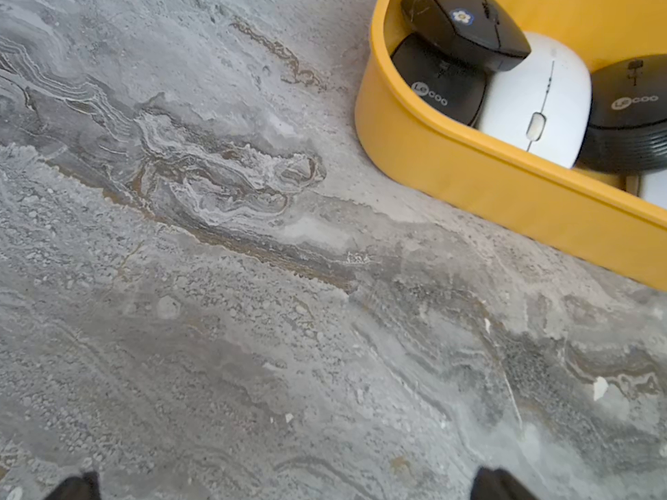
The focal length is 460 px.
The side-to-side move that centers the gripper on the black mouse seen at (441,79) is 82 mm right.
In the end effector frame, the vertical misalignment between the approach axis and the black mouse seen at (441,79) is 44 mm up.
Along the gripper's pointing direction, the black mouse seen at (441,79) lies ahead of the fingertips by 188 mm.
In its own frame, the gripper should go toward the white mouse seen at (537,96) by 139 mm right and 34 mm up.
